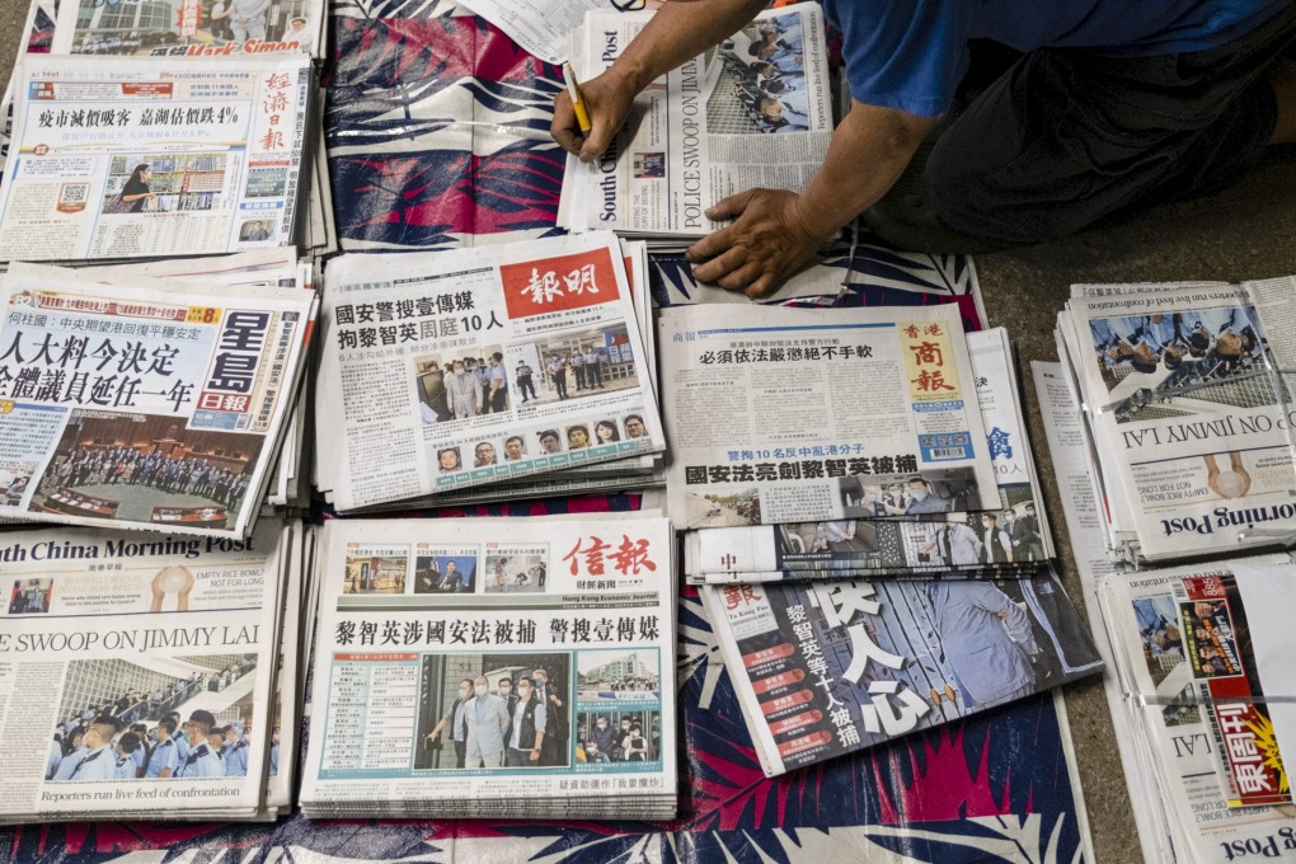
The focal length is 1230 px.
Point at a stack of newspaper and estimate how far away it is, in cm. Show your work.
Pixel: (846, 446)
Edge pixels: (663, 411), (1037, 484)
Size in pixels = √((1037 - 663)² + (484 - 411)²) = 381 px
Real size ≈ 39.1 cm
Distance from the camera = focal length · real size / size in pixels = 1230 · 39.1 / 381 = 126.2 cm
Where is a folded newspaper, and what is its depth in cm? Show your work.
Pixel: (886, 656)
Edge pixels: (729, 675), (1088, 637)
Size in pixels = √((1088 - 729)² + (675 - 637)²) = 361 px
Real size ≈ 35.0 cm
Distance from the camera = focal length · real size / size in pixels = 1230 · 35.0 / 361 = 119.3 cm
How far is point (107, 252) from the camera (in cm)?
131.7
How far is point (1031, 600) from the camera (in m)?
1.217
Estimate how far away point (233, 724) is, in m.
1.153
